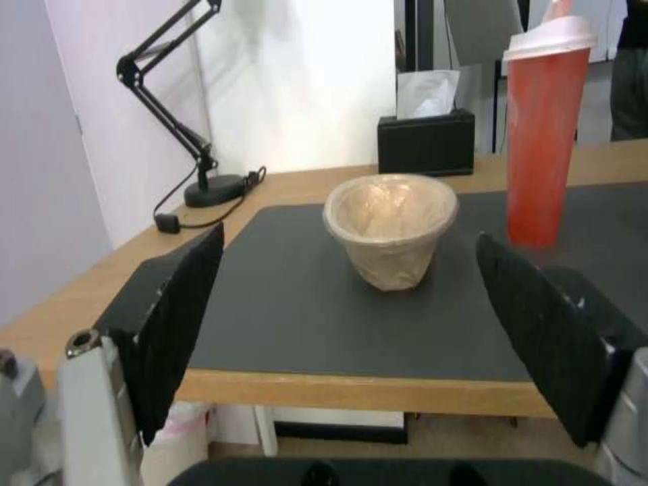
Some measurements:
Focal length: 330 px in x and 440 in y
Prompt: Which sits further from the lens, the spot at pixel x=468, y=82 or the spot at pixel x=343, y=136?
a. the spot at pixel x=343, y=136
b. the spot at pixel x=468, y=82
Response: b. the spot at pixel x=468, y=82

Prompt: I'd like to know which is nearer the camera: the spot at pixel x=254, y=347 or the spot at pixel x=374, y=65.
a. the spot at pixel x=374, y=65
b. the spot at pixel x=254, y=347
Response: b. the spot at pixel x=254, y=347

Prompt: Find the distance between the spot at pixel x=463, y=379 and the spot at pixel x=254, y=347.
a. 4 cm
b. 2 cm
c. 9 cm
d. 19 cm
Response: d. 19 cm

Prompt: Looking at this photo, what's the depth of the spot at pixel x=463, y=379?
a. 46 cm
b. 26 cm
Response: b. 26 cm

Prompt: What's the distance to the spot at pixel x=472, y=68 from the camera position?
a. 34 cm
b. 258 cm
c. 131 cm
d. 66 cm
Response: b. 258 cm

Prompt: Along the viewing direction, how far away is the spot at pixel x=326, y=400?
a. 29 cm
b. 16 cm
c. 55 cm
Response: a. 29 cm

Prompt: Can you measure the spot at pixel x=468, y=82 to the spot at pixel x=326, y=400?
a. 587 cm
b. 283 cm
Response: b. 283 cm

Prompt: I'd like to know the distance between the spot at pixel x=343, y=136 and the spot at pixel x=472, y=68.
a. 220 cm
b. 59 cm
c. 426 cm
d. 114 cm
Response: a. 220 cm

